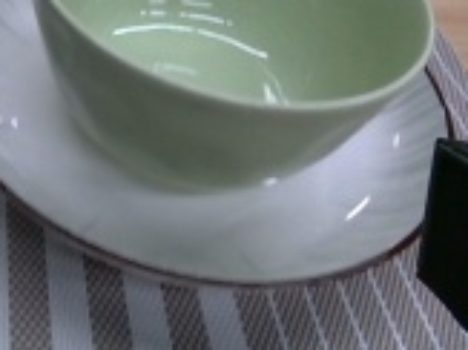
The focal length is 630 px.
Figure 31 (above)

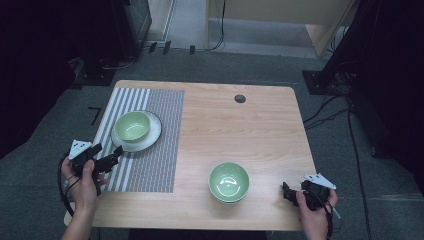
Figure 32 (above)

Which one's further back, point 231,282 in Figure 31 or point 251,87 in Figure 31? Point 251,87 in Figure 31
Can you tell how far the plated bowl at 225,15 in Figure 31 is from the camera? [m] Around 0.253 m
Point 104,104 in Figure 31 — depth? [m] Around 0.163 m
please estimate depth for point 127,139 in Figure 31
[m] Around 0.173 m
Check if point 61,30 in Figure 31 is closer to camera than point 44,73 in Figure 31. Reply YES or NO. YES
